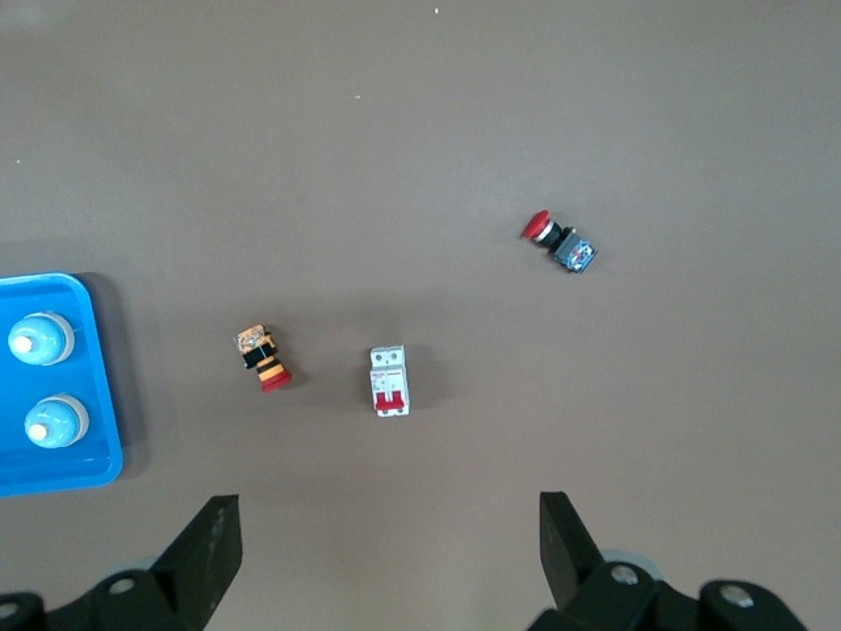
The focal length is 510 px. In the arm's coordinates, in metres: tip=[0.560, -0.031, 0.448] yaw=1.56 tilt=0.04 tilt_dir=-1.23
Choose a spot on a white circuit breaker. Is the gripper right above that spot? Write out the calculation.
White circuit breaker: pixel (389, 387)
Where the gripper would land: (424, 318)
Offset right in the picture ≈ -0.038 m
Offset up in the picture ≈ -0.068 m
Picture right, in the arm's axes = (cos(yaw), sin(yaw)) = (cos(1.56), sin(1.56)) = (0.011, 1.000)
Picture up, in the arm's axes = (-sin(yaw), cos(yaw)) = (-1.000, 0.011)
Move = offset right × picture right + offset up × picture up = -0.038 × (0.011, 1.000) + (-0.068) × (-1.000, 0.011) = (0.068, -0.039) m
Goal = tip + move = (0.560, -0.031) + (0.068, -0.039) = (0.628, -0.070) m
Length of the move = √(0.068² + (-0.039)²) = 0.078 m
Lined up (within 0.02 m)? 0.078 ≥ 0.02, so no
